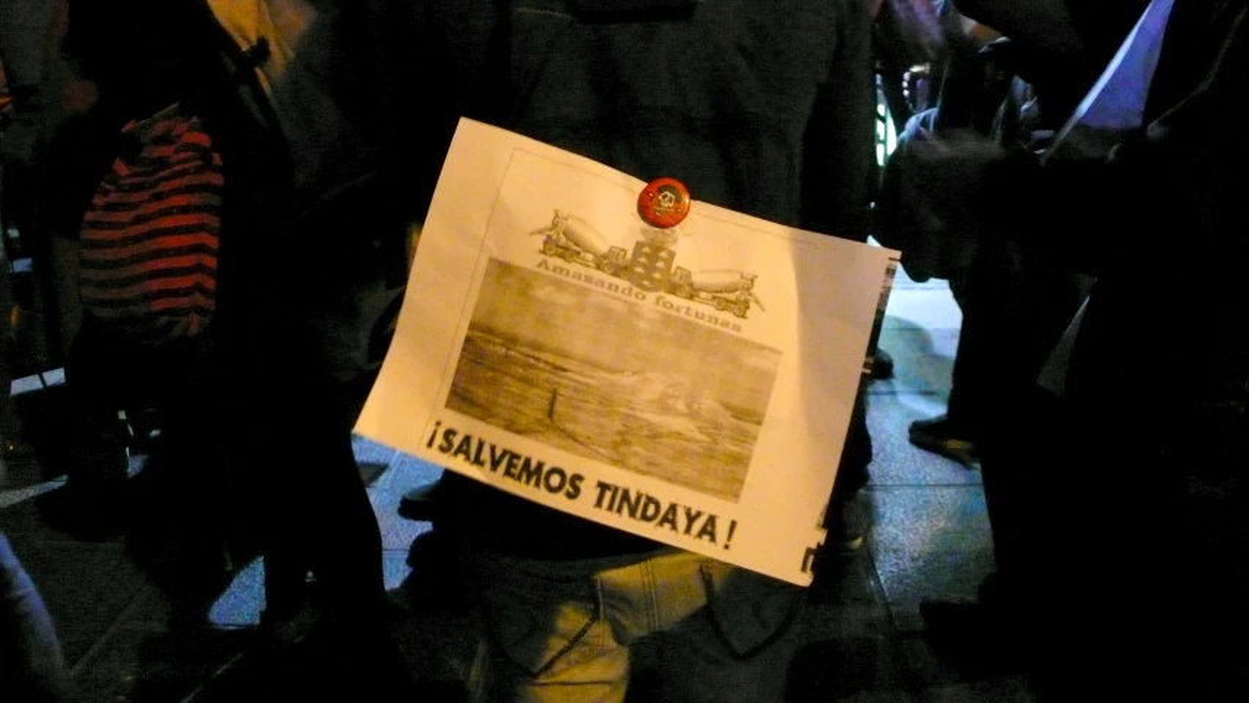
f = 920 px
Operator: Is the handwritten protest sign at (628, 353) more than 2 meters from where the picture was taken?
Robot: no
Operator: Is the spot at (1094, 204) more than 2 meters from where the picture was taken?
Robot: no
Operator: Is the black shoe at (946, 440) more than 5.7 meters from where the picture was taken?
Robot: no
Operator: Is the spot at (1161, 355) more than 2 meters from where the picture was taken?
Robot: no
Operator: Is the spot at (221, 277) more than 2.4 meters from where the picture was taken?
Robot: no
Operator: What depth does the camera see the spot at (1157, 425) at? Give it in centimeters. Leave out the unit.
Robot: 104.9
